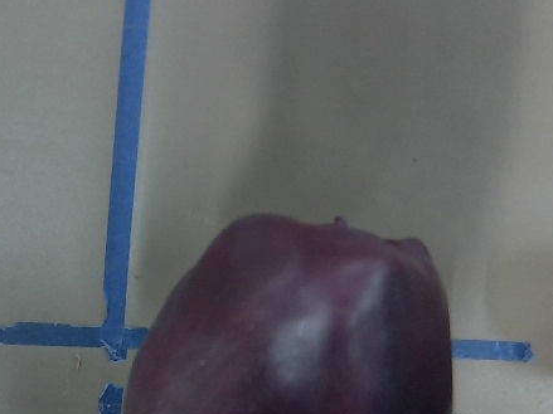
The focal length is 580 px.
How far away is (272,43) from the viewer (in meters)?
0.248

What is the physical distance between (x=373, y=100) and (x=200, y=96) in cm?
7.6

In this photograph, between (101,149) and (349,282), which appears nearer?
(349,282)

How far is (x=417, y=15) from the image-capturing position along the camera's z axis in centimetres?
26.3

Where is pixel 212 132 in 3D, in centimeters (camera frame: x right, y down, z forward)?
(-2.7, -3.1, 24.6)

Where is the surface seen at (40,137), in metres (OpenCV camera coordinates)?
(-0.094, -0.028, 0.228)

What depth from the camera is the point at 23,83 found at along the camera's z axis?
0.224m

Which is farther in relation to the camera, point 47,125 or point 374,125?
point 374,125

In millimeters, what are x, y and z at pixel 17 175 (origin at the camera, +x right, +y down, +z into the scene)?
(-104, -13, 227)

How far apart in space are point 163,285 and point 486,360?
16.5 centimetres

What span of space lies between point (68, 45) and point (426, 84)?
15.4 centimetres

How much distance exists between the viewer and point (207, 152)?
0.246 meters

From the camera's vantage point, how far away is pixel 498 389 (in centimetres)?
29.9

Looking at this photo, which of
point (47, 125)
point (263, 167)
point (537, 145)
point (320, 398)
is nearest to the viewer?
point (320, 398)

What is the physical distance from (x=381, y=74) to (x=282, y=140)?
52mm

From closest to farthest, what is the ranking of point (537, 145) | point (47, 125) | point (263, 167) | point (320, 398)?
point (320, 398)
point (47, 125)
point (263, 167)
point (537, 145)

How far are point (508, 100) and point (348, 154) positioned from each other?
0.081m

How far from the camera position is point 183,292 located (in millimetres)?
145

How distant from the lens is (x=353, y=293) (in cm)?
12.6

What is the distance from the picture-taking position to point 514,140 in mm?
283

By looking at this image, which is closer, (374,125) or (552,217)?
(374,125)

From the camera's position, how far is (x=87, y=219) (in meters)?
0.236

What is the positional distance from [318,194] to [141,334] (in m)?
0.099
